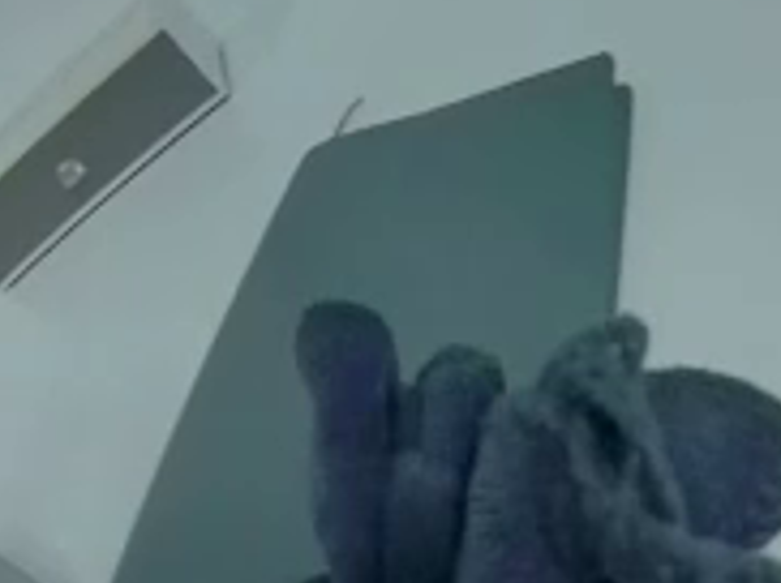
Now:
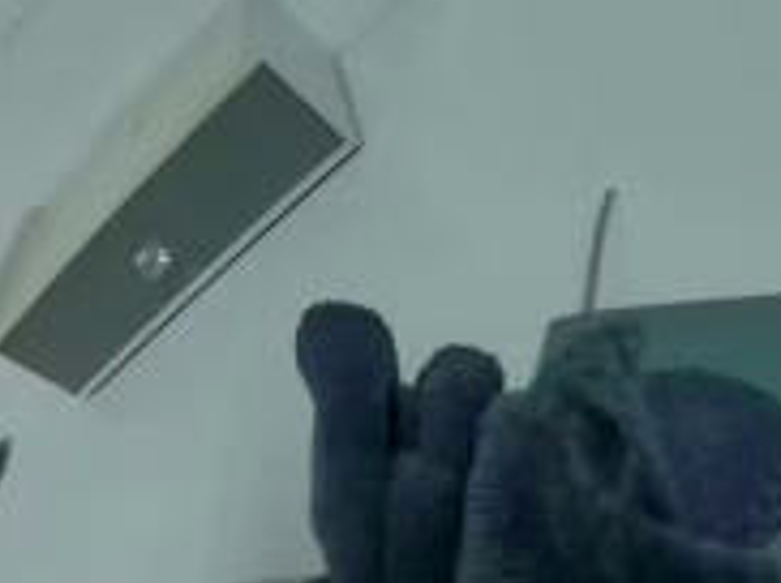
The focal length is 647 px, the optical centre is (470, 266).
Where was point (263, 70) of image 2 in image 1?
[162, 35]
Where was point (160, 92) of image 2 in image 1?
[85, 56]
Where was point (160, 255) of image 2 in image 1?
[77, 167]
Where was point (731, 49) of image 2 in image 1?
[449, 19]
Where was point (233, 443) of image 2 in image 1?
[120, 278]
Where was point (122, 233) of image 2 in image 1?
[46, 153]
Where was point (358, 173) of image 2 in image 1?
[227, 116]
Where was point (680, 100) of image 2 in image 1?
[413, 49]
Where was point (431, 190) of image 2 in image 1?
[267, 115]
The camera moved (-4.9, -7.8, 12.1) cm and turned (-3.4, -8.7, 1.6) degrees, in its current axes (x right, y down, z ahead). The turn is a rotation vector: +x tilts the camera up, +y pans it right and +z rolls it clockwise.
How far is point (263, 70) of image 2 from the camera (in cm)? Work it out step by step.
Same point in image 1: (162, 35)
Lens distortion: too large to triangulate
Depth by eye: about 27.9 cm
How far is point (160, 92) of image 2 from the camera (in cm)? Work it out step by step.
Same point in image 1: (85, 56)
Lens distortion: too large to triangulate
Depth by eye: about 34.3 cm
